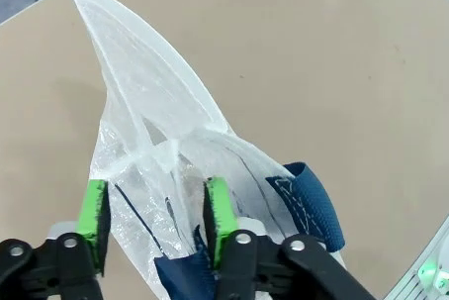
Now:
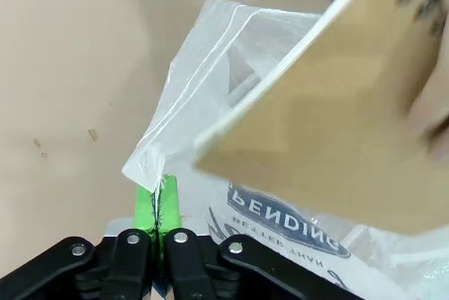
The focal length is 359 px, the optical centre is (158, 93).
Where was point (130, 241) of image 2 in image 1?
on the gripper
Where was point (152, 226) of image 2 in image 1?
on the gripper
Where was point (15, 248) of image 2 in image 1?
out of view
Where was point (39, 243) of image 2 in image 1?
out of view
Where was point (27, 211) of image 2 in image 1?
out of view
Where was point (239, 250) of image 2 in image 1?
on the gripper
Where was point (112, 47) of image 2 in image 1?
out of view
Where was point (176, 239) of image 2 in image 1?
on the gripper
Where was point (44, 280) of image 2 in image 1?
on the gripper
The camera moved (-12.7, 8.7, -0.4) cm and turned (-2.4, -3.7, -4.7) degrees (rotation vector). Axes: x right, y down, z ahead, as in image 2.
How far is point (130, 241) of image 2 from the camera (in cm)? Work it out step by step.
In image 1: it moves with the camera, so can't triangulate
Depth by eye ≈ 10.2 cm
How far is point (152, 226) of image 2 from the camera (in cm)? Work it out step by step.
In image 1: it moves with the camera, so can't triangulate
Depth by eye ≈ 11.8 cm
